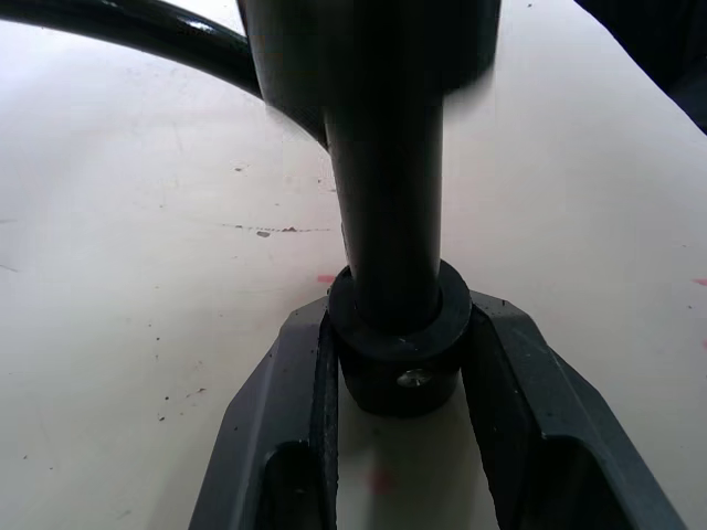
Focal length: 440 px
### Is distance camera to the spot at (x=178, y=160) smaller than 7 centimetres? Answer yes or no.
No.

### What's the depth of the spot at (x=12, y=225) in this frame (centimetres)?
Roughly 14.3 centimetres.

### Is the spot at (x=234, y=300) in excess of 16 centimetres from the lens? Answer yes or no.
No.

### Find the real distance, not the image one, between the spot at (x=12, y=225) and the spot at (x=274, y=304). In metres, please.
Roughly 0.098 metres.

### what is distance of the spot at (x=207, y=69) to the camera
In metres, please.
Roughly 0.071 metres.

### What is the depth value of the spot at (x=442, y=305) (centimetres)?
Roughly 8.1 centimetres.

